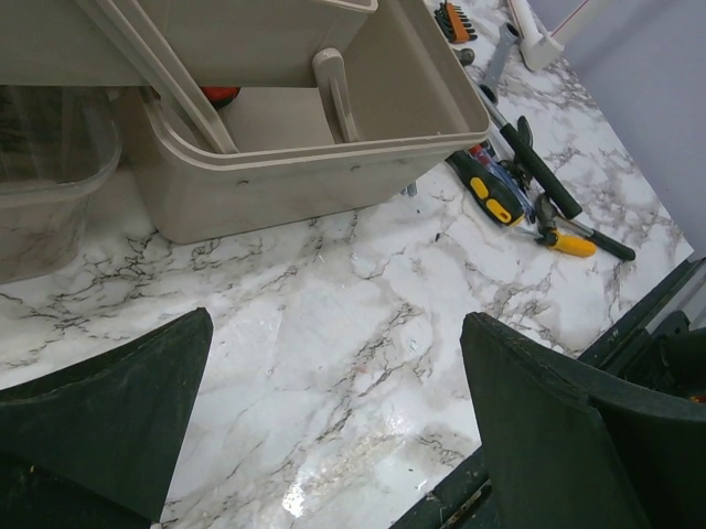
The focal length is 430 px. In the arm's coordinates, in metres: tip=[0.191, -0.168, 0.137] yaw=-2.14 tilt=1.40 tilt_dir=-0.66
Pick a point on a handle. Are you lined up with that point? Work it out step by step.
Handle: pixel (525, 153)
Where the gripper would land if lowered straight down: (238, 394)
Offset right in the image ≈ 0.272 m
Offset up in the image ≈ 0.285 m
Image right, in the arm's axes = (cos(yaw), sin(yaw)) = (cos(-2.14), sin(-2.14)) = (-0.539, -0.842)
Image up, in the arm's axes = (-sin(yaw), cos(yaw)) = (0.842, -0.539)
Move = offset right * image right + offset up * image up = 0.272 * (-0.539, -0.842) + 0.285 * (0.842, -0.539) = (0.093, -0.383) m
New position = tip + move = (0.191, -0.168) + (0.093, -0.383) = (0.284, -0.551) m
Distance to move = sqrt(0.093^2 + (-0.383)^2) = 0.394 m
Lined up (within 0.02 m)? 0.394 >= 0.02, so no
